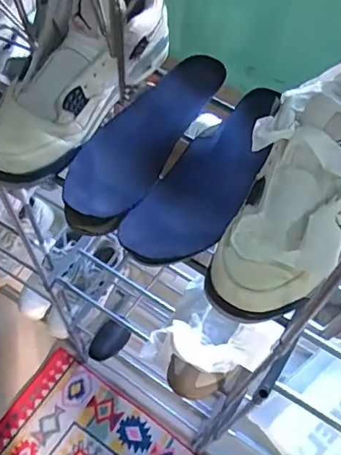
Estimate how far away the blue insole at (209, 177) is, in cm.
54.5
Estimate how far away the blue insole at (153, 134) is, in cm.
56.5
